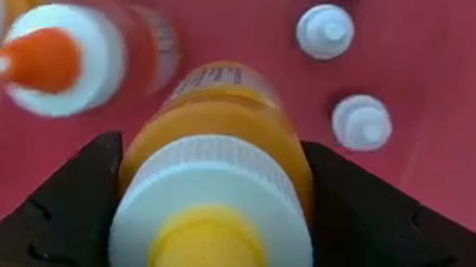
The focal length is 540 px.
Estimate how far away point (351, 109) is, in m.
0.175
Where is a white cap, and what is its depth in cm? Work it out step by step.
Location: (361, 119)
Opposite edges: (331, 123), (391, 123)
Span in pixels = 391 − 331 = 60 px
Real span ≈ 1.8 cm
Depth = focal length × real span / span in pixels = 540 × 1.8 / 60 = 16.2 cm
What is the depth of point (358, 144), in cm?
17.3
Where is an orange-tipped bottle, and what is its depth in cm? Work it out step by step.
Location: (89, 54)
Opposite edges: (81, 5), (81, 110)
Span in pixels = 110 − 5 = 105 px
Real span ≈ 2.6 cm
Depth = focal length × real span / span in pixels = 540 × 2.6 / 105 = 13.4 cm
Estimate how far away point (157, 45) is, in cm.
17.9
